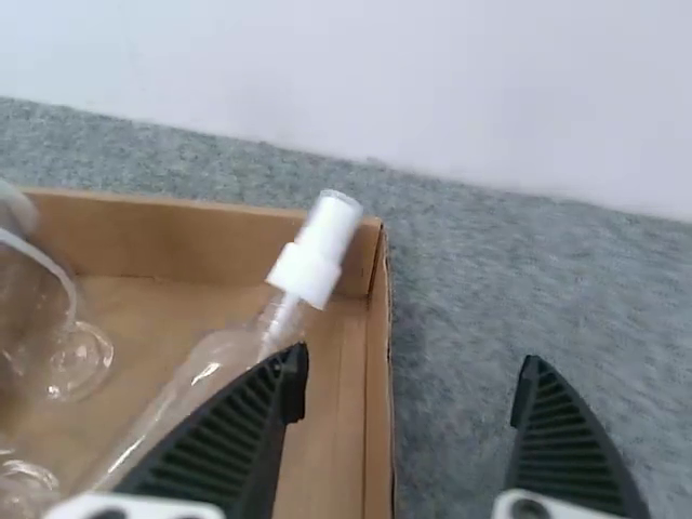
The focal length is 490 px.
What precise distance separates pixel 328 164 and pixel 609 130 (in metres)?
0.15

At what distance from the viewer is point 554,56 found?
227 mm

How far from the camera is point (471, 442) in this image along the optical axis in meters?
0.20

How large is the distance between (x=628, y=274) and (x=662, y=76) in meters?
0.10

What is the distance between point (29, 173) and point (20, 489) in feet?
0.57

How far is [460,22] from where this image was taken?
22.2cm

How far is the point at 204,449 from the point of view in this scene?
0.292 ft

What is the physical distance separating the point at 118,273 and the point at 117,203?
0.05 meters

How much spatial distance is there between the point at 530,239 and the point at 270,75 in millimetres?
166

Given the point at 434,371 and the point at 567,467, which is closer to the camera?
the point at 567,467

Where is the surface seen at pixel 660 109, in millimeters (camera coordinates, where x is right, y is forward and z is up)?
(148, 238, 73)

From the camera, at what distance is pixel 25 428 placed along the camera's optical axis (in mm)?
191

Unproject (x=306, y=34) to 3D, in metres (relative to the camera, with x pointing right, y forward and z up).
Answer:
(-0.024, 0.241, 0.112)

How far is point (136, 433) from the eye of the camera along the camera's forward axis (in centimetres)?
19.2

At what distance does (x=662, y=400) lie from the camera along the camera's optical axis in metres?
0.22

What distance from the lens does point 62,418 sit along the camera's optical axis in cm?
19.4

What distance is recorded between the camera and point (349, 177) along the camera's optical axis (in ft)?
0.94

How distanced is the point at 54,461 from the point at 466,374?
0.557 ft

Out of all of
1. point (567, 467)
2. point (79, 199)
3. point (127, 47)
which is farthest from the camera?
point (127, 47)

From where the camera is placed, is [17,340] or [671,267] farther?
[671,267]

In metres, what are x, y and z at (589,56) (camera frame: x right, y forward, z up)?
(0.107, 0.224, 0.093)

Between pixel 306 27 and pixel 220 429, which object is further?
pixel 306 27

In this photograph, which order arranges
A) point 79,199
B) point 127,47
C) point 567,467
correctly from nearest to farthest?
point 567,467 < point 79,199 < point 127,47
